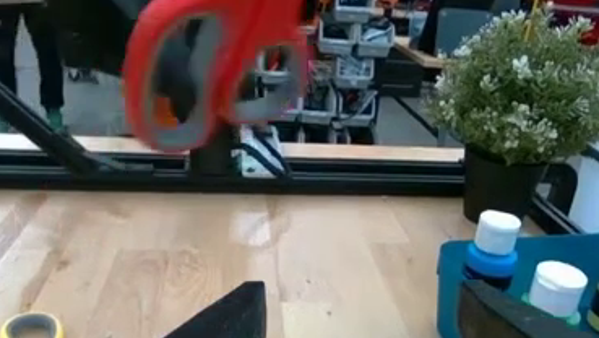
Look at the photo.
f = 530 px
As a diptych made by cutting this image in two, which panel omits the plant, right or left? Return JSON.

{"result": "left"}

If the robot grabbed at the view's centre and missed the plant, on which side of the plant did that attempt land, right or left? Return JSON.

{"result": "left"}

